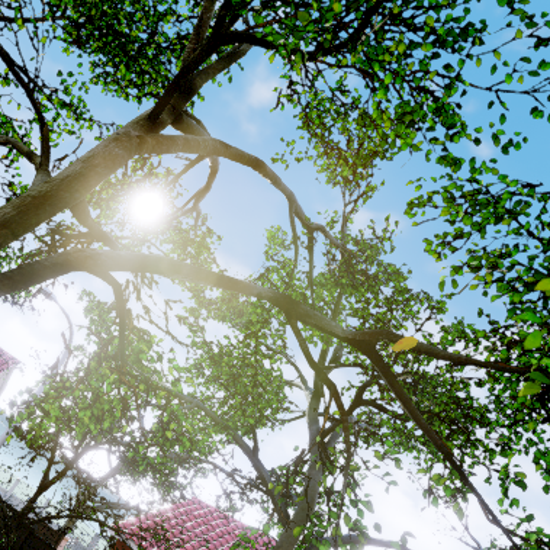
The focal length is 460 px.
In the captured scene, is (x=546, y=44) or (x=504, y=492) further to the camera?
(x=546, y=44)

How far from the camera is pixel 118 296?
5.86 meters

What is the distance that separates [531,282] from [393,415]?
26.0 feet

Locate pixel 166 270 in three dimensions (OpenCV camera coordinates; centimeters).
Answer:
(-128, -5, 522)

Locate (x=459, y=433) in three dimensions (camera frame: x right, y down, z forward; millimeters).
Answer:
(4545, 4022, 12746)

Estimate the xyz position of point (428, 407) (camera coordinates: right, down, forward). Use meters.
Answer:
(3.66, 3.25, 12.23)

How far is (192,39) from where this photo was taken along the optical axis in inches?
307

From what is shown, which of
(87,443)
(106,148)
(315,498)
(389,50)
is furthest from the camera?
(87,443)

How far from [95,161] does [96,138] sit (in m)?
6.00

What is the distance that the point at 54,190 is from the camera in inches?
193

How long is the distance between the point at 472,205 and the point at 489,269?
5.85 ft

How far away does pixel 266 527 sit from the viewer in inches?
220

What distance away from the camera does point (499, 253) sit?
7.49m

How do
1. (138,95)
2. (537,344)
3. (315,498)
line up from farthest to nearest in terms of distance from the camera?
1. (315,498)
2. (138,95)
3. (537,344)

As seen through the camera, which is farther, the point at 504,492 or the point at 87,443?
the point at 87,443

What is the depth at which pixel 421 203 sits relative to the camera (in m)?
7.44

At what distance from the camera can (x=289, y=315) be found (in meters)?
5.53

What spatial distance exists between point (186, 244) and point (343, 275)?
5.91 meters

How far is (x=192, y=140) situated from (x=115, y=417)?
15.5ft

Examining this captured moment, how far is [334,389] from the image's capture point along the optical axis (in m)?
5.22

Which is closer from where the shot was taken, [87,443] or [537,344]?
[537,344]

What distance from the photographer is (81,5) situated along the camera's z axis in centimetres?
897

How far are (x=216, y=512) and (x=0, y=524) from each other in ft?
37.6
